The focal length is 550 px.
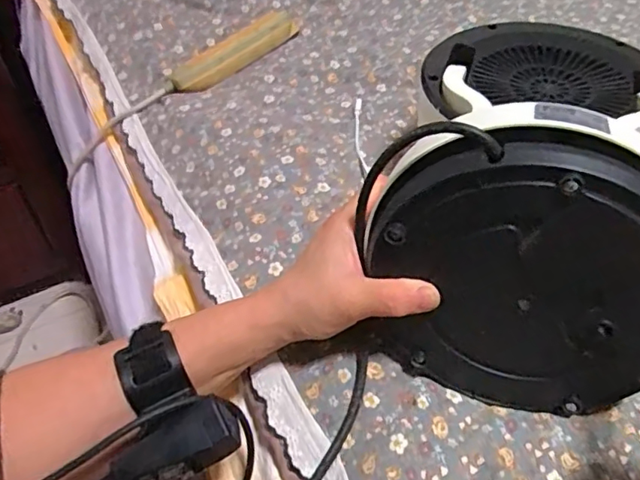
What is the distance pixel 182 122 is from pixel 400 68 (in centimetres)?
26.1

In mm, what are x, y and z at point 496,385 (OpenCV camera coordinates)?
(120, 98, 368)

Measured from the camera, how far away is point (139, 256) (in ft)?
2.022

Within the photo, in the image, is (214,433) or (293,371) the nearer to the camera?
(214,433)

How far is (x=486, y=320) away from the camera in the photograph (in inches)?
13.20

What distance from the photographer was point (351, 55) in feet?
2.238

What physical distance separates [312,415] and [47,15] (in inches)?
30.07

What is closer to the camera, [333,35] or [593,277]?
[593,277]

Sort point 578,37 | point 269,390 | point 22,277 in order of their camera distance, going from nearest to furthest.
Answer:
point 269,390 → point 578,37 → point 22,277

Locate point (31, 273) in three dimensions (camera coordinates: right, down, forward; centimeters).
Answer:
(-53.2, 5.8, 108.6)

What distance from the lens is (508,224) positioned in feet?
0.950

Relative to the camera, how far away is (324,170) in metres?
0.514

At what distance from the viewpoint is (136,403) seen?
1.174 ft

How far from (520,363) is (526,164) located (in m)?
0.144

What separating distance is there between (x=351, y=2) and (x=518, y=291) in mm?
608

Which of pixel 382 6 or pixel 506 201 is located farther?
pixel 382 6

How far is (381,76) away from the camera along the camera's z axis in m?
0.639

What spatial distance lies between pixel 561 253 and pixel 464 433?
0.144 metres

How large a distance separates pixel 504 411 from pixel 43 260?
3.116 ft

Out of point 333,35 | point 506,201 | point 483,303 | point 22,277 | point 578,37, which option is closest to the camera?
point 506,201

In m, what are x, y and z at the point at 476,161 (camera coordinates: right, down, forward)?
(0.084, -0.042, 0.283)

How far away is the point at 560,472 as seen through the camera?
0.337 m

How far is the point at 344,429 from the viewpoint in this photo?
0.380 meters
